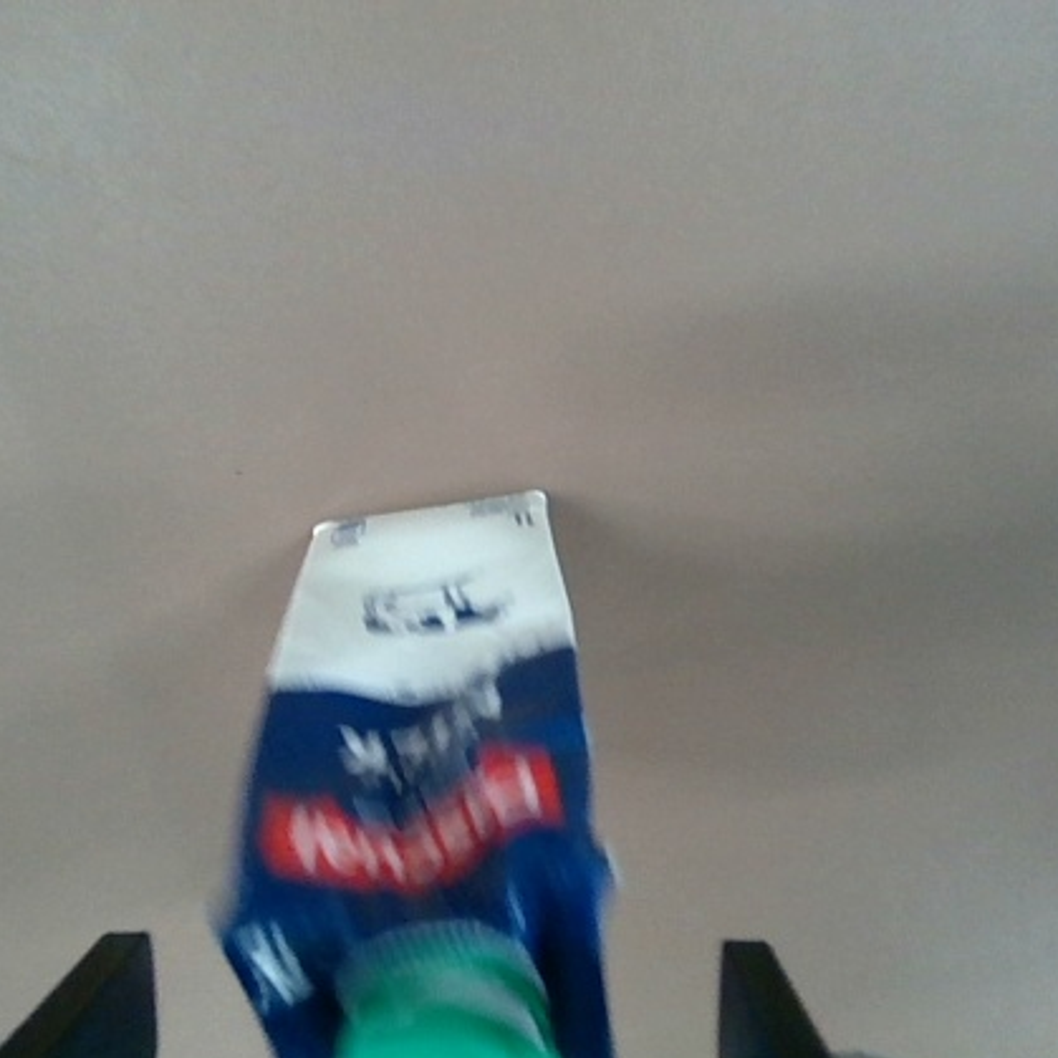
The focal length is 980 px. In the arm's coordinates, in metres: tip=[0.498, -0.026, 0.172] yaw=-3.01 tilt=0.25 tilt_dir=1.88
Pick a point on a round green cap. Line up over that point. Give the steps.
Round green cap: at (445, 1054)
Where the gripper would land: (447, 965)
Gap right in the image ≈ 0.000 m
Gap up in the image ≈ 0.000 m
Image right, in the arm's axes = (cos(yaw), sin(yaw)) = (cos(-3.01), sin(-3.01)) = (-0.991, -0.131)
Image up, in the arm's axes = (-sin(yaw), cos(yaw)) = (0.131, -0.991)
Move = gap right · image right + gap up · image up = 0.000 · (-0.991, -0.131) + 0.000 · (0.131, -0.991) = (0.000, 0.000) m
Target = tip + move = (0.498, -0.026) + (0.000, 0.000) = (0.498, -0.026) m
Length of the move = √(0.000² + 0.000²) = 0.000 m
Lined up to begin with (within 0.02 m)? 0.000 < 0.02, so yes
